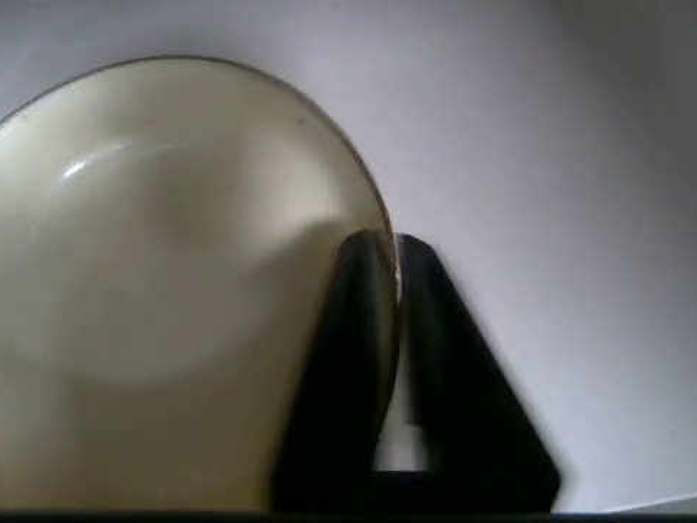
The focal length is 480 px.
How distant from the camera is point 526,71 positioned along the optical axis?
7.37 inches

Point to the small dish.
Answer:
(137, 276)

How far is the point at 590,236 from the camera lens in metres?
0.167

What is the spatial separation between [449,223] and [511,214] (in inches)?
0.89

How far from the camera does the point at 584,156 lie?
17.5cm

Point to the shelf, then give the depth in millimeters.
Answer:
[614,173], 172 millimeters

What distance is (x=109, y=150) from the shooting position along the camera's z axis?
0.609 ft

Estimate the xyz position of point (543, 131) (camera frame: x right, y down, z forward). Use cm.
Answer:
(7.4, -4.9, 18.0)

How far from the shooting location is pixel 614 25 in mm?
188

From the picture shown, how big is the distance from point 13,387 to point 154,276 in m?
0.063

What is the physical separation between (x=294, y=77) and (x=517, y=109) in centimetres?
9.1

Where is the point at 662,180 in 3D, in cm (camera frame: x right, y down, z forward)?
(11.2, -2.9, 16.9)

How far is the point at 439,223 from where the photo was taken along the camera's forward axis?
175mm

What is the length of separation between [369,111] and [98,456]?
0.528ft

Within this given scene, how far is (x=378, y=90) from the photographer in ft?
0.631

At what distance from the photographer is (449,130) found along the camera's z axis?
18.4 cm
